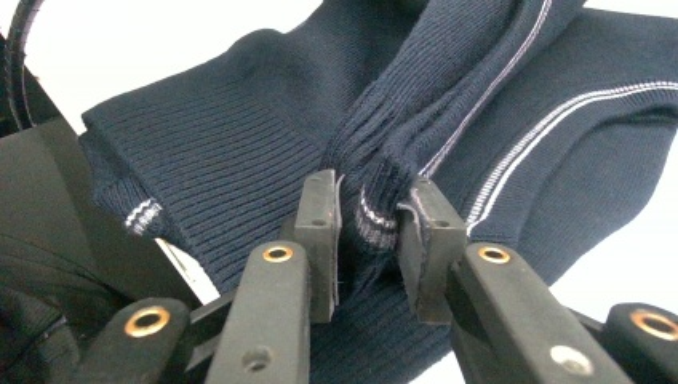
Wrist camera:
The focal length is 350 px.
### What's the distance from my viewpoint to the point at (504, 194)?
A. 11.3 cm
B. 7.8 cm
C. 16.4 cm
C

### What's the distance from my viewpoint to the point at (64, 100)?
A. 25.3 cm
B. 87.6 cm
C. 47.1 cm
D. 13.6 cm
A

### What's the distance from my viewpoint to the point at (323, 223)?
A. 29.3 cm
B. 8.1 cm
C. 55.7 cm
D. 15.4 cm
B

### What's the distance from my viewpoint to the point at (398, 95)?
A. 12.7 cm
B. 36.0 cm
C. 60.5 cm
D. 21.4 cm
A

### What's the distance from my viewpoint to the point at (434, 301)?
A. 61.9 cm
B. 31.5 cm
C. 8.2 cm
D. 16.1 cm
C

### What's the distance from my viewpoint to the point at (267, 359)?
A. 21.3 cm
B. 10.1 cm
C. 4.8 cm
C

